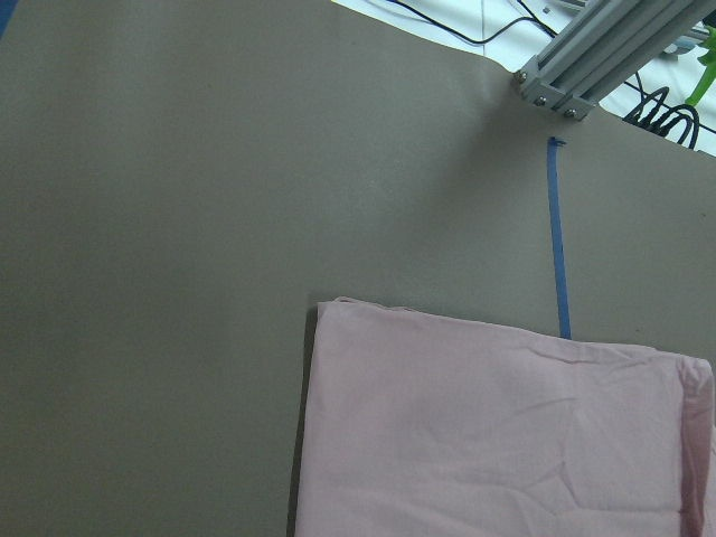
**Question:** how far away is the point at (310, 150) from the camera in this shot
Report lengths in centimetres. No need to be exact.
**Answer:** 35 cm

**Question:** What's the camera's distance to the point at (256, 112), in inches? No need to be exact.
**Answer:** 14 in

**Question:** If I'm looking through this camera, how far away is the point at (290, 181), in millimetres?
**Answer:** 336 mm

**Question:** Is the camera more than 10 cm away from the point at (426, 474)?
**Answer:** yes

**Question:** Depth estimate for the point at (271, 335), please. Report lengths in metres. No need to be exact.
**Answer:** 0.30 m

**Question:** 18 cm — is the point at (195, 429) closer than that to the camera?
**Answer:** no

